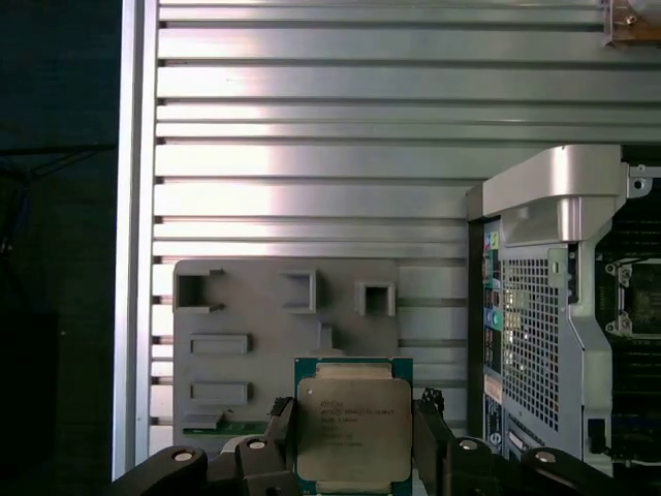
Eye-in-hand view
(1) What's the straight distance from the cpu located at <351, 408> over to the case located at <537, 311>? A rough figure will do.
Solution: 19 centimetres
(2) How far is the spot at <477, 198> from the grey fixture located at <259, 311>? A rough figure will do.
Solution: 23 centimetres
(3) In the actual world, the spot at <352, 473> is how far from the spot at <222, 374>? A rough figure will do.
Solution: 27 centimetres
